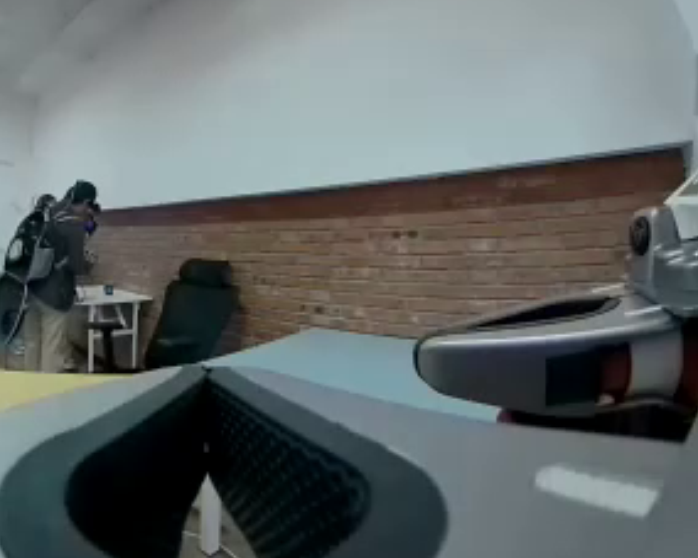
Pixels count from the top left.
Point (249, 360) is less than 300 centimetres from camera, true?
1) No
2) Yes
2)
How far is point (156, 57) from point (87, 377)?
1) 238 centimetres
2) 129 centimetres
1)
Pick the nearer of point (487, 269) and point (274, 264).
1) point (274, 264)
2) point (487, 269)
2)
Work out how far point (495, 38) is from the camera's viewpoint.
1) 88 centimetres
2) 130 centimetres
2)
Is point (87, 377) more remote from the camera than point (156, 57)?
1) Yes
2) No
2)
